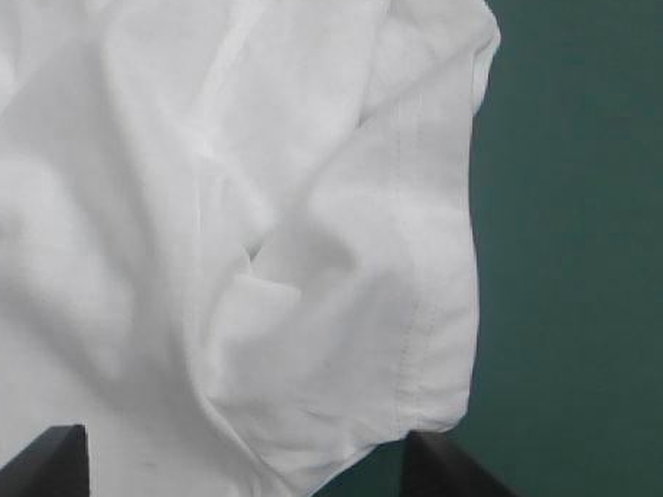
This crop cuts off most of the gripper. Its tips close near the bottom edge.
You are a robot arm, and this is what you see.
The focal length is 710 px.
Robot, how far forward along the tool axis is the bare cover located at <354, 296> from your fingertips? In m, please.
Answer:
0.108
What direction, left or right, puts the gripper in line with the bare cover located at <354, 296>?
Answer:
right
